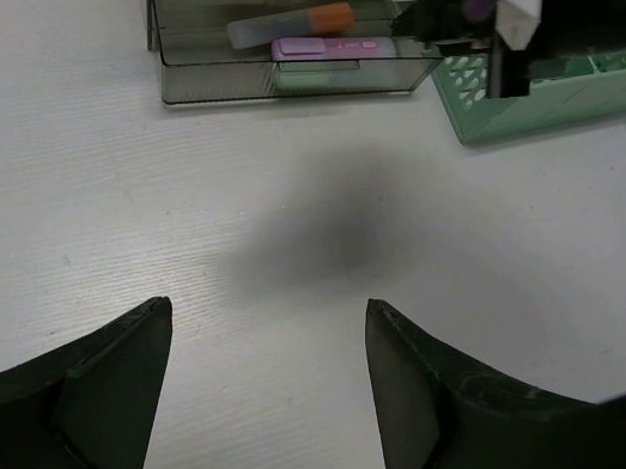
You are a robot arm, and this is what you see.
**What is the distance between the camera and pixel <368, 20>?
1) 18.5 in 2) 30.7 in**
1)

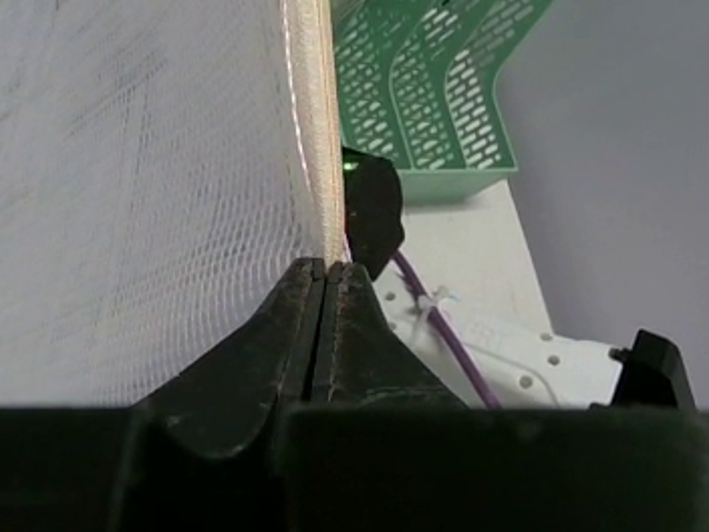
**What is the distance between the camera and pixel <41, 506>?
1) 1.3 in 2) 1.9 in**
1)

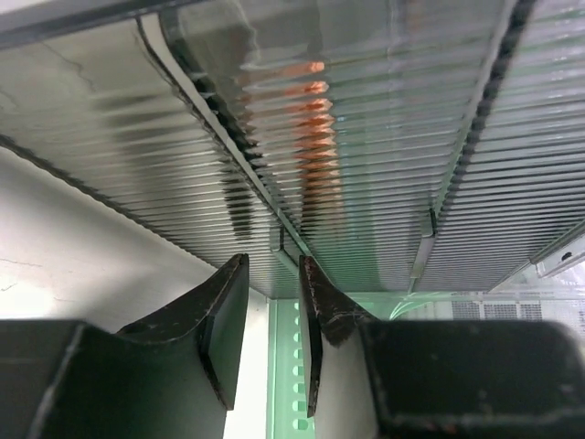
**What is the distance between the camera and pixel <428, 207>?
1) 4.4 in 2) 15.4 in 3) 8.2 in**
1)

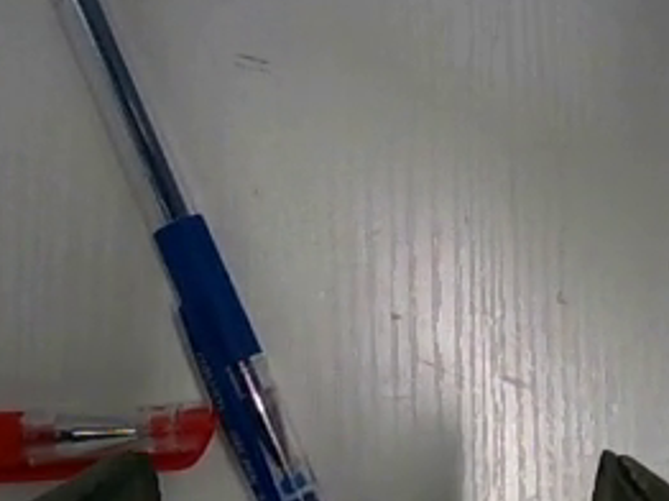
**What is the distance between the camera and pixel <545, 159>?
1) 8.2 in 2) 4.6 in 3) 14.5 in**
1)

